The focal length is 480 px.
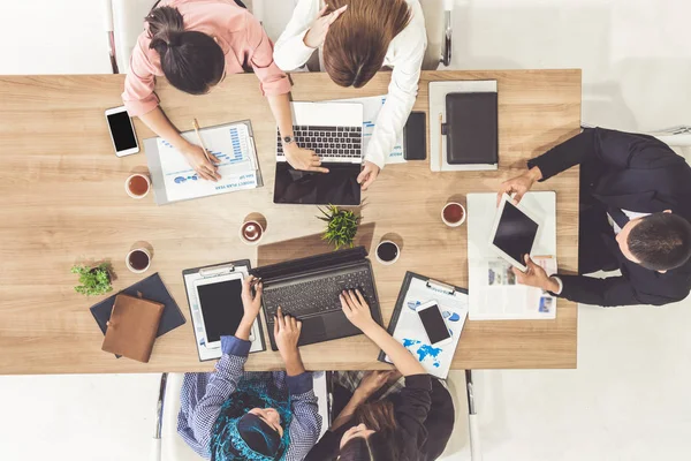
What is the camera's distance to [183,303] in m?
1.68

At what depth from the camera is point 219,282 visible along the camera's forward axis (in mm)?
1670

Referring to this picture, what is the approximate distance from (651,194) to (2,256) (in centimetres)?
224

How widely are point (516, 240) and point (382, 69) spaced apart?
2.48 feet

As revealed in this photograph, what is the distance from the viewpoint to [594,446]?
7.97 ft

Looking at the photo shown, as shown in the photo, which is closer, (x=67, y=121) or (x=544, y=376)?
(x=67, y=121)

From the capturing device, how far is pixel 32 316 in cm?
170

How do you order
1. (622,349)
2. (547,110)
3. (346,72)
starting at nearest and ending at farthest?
(346,72), (547,110), (622,349)

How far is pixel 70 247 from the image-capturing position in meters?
1.69

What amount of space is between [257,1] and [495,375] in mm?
2145

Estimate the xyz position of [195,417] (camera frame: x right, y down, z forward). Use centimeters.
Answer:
(-54, 67, 171)

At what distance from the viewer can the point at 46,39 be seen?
2.46m

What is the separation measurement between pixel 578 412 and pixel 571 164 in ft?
4.89

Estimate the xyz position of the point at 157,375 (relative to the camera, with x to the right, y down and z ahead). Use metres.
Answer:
(-0.98, 0.75, 2.47)

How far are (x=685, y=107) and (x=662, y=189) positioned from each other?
125 cm

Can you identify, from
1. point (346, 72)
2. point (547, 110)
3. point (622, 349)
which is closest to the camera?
point (346, 72)

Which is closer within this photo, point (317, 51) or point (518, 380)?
point (317, 51)

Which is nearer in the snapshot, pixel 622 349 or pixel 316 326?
pixel 316 326

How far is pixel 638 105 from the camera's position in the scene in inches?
95.8

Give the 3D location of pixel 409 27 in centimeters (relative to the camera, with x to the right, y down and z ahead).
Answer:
(20, -63, 147)

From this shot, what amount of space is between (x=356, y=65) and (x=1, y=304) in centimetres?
151

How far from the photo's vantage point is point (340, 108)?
165 cm

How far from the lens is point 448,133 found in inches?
63.6
